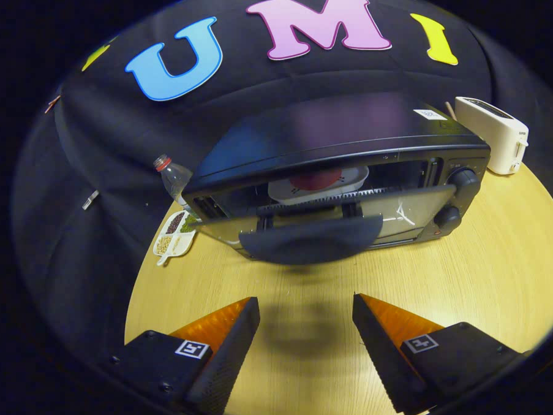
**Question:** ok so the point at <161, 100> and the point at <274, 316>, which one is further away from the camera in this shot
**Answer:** point at <161, 100>

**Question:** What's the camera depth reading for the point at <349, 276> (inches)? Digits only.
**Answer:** 9

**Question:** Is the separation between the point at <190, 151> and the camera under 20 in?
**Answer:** No.

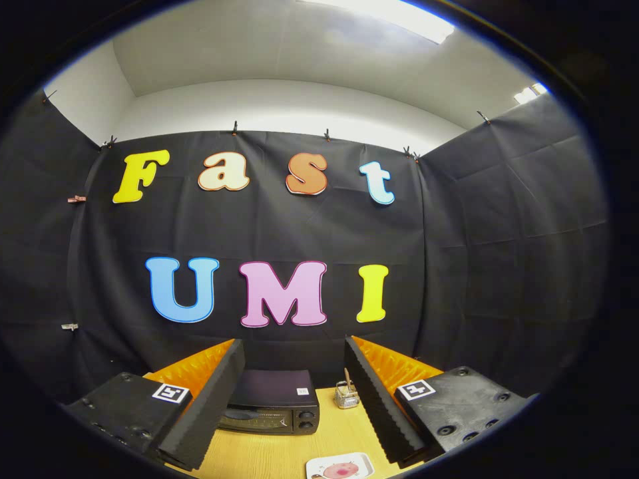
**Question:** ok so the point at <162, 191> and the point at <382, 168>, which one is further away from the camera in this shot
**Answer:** point at <382, 168>

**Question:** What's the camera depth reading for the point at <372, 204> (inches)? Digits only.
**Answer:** 40

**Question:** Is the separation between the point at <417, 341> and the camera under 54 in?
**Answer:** Yes.

